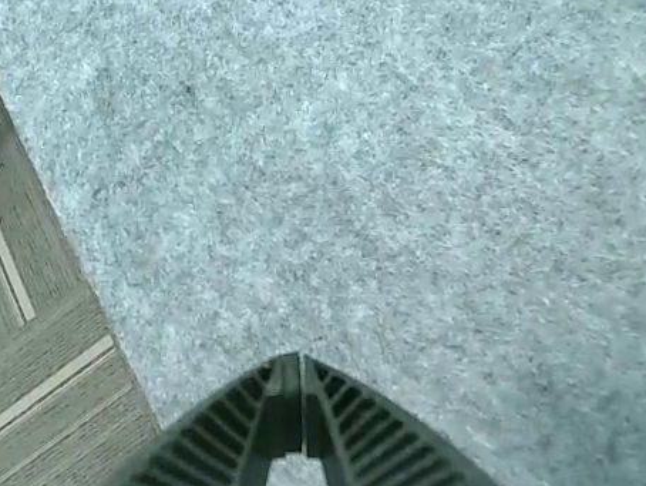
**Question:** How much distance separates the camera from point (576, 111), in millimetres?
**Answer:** Roughly 203 mm

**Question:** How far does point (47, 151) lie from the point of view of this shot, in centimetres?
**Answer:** Roughly 27.7 cm

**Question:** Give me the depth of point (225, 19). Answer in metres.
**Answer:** Roughly 0.262 m

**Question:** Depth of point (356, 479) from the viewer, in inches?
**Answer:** Roughly 3.7 in

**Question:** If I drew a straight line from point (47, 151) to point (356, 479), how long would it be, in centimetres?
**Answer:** Roughly 23.2 cm

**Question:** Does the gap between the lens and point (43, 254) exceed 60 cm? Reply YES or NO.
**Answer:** YES

